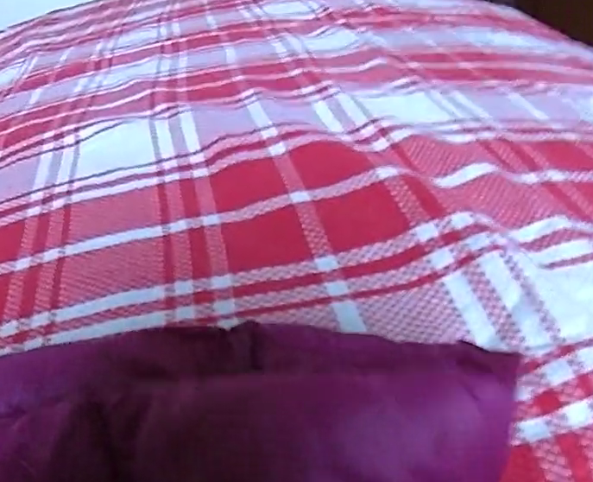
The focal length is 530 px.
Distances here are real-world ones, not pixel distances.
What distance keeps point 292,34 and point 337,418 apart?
16.61 inches

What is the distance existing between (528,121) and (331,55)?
0.16m

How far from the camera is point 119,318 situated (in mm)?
176

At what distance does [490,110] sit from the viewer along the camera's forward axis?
306 mm

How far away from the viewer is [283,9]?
56.2 cm

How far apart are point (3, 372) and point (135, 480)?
53mm

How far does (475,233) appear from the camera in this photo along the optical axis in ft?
0.67

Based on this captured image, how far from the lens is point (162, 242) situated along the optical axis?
8.33 inches

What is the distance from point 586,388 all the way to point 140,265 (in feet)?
0.54

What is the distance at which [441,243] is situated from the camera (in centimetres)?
20.1

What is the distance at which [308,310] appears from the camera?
17.3 centimetres

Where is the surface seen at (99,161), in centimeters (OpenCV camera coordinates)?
(-10.6, -4.8, 28.1)

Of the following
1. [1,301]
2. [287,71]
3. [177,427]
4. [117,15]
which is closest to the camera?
[177,427]

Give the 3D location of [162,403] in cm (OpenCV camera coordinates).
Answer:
(-2.9, 3.5, 11.0)

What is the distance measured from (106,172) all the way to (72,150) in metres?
0.05

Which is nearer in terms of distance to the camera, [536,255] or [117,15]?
[536,255]

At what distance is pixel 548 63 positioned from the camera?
1.300ft

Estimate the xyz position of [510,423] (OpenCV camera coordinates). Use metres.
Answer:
(0.051, 0.039, 0.111)

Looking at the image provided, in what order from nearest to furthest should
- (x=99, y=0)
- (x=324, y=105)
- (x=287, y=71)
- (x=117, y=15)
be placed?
(x=324, y=105) → (x=287, y=71) → (x=117, y=15) → (x=99, y=0)

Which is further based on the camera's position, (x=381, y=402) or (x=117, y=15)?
(x=117, y=15)

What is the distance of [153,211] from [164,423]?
14.0 centimetres

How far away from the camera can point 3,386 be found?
122 mm

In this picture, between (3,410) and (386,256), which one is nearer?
(3,410)
